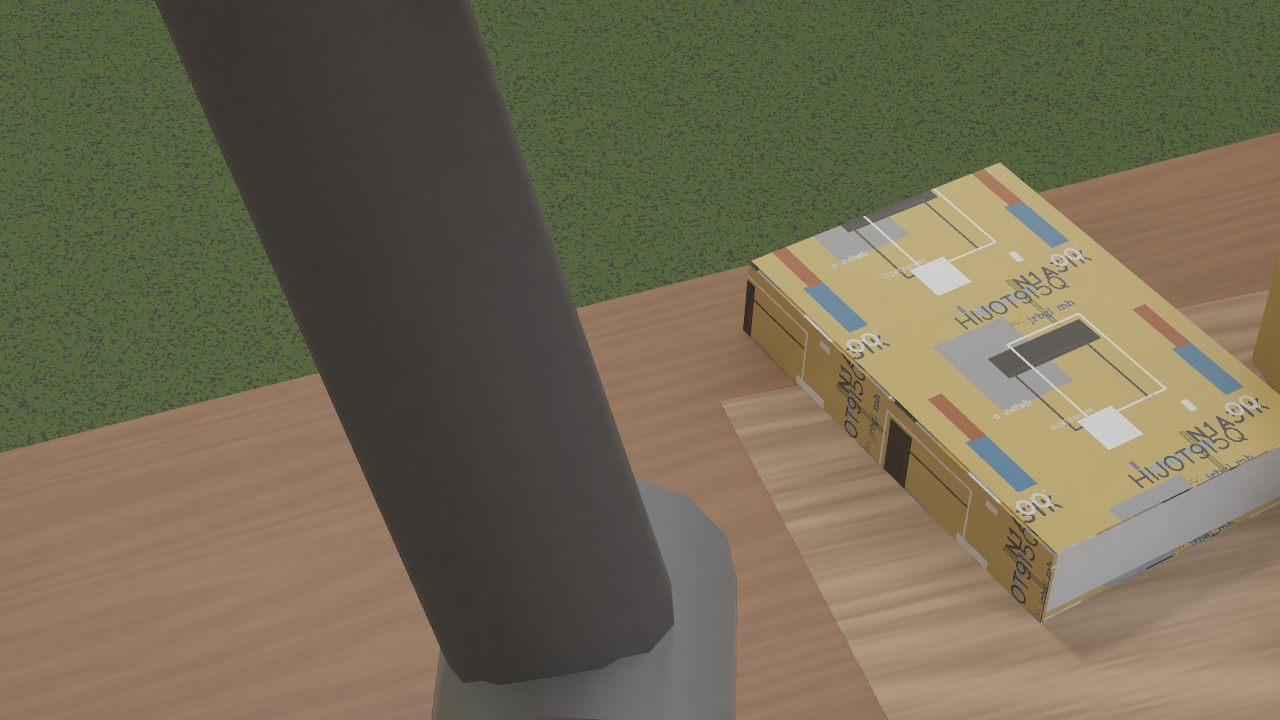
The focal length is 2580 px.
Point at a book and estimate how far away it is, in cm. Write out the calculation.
Position in the image: (1021, 386)
Opposite edges: (863, 216), (1195, 544)
Size in the image = √((1195 - 863)² + (544 - 216)²) = 467 px
Physical size ≈ 18.5 cm
Distance = focal length · physical size / size in the image = 2580 · 18.5 / 467 = 102.2 cm
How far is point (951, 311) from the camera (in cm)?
97.4
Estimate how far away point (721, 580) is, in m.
0.759
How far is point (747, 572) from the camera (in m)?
0.916
